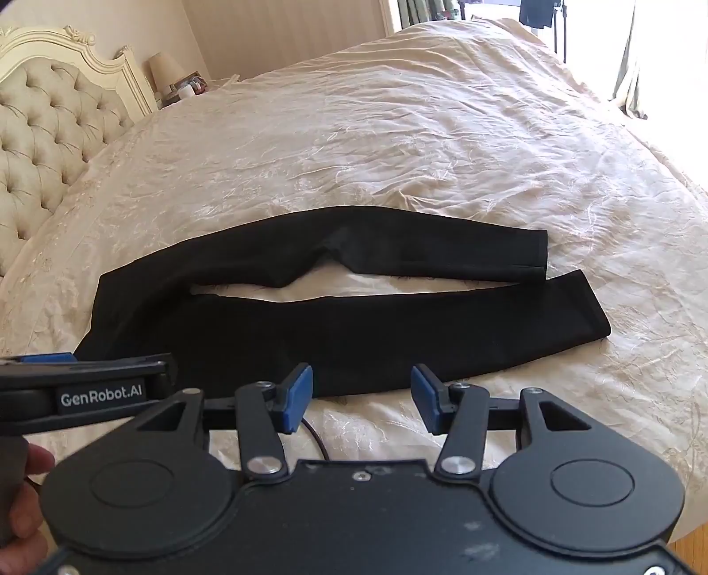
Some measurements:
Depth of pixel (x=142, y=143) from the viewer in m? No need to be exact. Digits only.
0.96

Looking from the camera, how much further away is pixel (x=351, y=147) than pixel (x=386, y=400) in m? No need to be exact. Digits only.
0.32

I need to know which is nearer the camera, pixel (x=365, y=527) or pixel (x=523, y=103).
pixel (x=365, y=527)

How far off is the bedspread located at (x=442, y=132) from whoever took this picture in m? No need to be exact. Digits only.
0.64

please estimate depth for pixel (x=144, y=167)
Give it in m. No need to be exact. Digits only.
0.87

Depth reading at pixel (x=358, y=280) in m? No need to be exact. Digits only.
0.44

